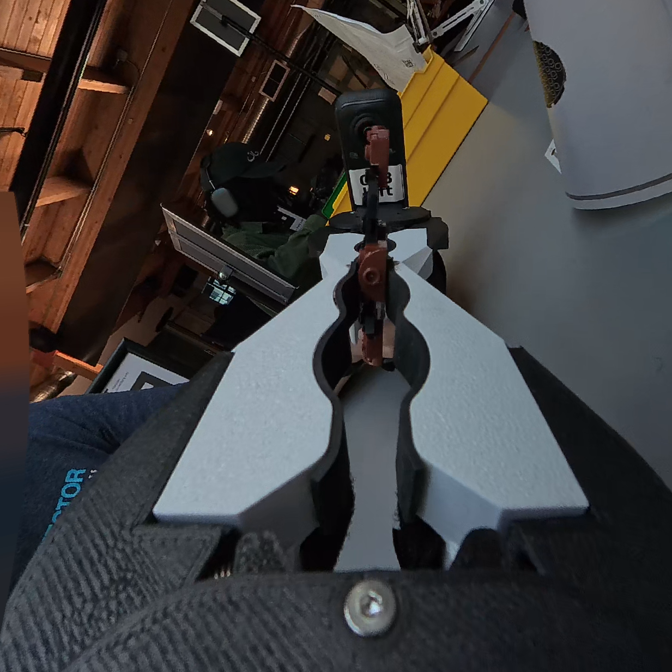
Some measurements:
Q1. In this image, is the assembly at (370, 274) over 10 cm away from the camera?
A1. yep

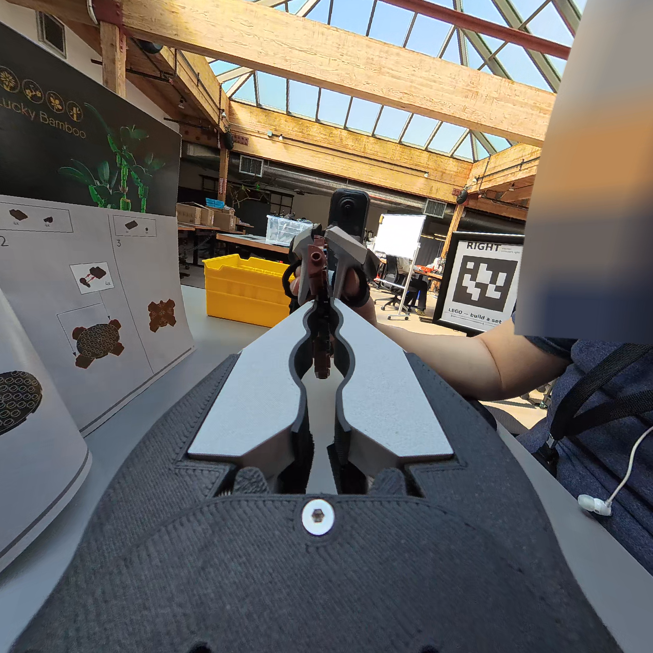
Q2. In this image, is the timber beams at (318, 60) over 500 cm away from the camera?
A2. nope

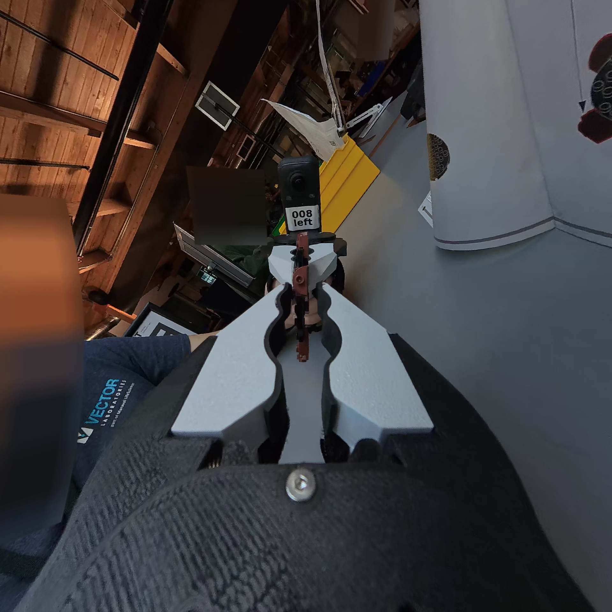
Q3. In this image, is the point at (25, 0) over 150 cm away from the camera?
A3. yep

